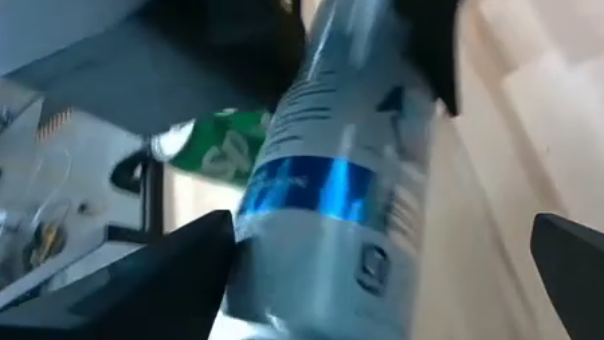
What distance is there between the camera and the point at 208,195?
487mm

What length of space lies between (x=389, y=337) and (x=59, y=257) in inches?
9.05

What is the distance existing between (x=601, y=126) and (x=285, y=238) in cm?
24.7

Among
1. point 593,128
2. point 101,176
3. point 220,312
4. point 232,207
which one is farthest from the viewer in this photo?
point 101,176

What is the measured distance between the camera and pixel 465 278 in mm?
283

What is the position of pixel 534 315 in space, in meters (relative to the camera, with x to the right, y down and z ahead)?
(0.140, 0.087, 0.250)

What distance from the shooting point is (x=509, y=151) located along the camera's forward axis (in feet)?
0.944

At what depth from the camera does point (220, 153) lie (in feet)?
1.116

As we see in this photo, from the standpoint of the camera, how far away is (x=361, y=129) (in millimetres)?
123

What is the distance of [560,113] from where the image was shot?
272mm

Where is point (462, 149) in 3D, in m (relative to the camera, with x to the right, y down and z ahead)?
(0.119, -0.015, 0.310)

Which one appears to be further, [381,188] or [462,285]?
[462,285]

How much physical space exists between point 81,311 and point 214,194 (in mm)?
423

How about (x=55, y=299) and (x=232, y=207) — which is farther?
(x=232, y=207)

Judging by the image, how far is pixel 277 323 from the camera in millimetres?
91

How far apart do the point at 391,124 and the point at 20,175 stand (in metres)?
3.682

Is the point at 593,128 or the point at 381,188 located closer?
the point at 381,188

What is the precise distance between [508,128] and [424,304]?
136mm

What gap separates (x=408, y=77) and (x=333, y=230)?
6.4 centimetres

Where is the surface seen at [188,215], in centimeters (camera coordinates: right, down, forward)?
(-12.4, 5.0, 50.0)

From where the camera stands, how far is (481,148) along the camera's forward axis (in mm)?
301

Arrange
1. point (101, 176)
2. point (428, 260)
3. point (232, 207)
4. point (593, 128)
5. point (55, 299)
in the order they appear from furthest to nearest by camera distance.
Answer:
point (101, 176), point (232, 207), point (428, 260), point (593, 128), point (55, 299)

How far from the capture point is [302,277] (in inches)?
3.71
